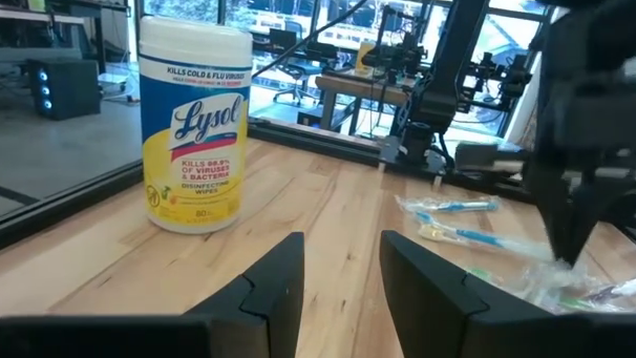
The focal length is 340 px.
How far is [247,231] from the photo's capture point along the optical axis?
394mm

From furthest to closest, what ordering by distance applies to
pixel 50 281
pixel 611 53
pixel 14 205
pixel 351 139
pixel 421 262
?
1. pixel 14 205
2. pixel 351 139
3. pixel 50 281
4. pixel 611 53
5. pixel 421 262

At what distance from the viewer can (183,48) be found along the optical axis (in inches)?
11.61

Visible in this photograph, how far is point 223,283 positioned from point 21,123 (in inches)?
141.91

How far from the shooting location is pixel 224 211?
37.6 centimetres

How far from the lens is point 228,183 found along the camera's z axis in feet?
1.204

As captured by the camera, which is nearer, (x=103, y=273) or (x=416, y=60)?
(x=103, y=273)

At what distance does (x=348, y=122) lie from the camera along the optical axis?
116.81 inches

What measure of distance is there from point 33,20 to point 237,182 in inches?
145.99

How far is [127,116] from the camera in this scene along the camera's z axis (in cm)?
351.7

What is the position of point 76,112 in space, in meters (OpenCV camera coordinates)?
(-2.321, -0.634, 3.215)

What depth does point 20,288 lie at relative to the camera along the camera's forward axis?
0.268 meters

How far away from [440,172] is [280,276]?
0.609m

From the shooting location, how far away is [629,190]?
255mm

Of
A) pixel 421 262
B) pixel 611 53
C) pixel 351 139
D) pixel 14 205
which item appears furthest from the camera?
pixel 14 205

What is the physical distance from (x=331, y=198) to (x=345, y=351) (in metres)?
0.268

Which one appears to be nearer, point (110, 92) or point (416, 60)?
point (416, 60)

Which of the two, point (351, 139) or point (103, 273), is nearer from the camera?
point (103, 273)

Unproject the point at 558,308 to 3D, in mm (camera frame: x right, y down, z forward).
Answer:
(248, 133, 346)

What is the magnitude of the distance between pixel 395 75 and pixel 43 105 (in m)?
3.142

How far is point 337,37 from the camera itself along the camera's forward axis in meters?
4.060

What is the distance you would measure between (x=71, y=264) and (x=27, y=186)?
2292 millimetres

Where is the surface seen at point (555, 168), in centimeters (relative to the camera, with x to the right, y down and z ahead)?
(18.9, -0.8, 27.0)
